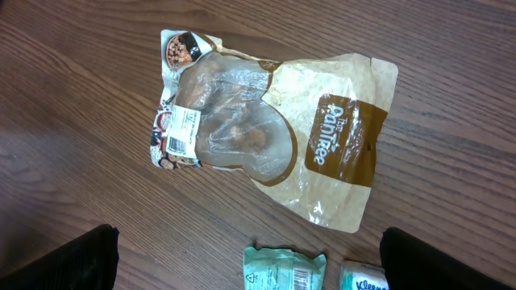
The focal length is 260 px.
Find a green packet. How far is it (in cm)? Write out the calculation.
Position in the image: (280, 269)
Endpoints: (243, 268), (325, 268)
Size in pixels = 325 - 243 = 82 px
Real size: about 7.8 cm
Distance = focal length * real size / size in pixels = 260 * 7.8 / 82 = 24.7 cm
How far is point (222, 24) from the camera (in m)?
0.279
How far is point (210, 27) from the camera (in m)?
0.283
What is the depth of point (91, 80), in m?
0.326
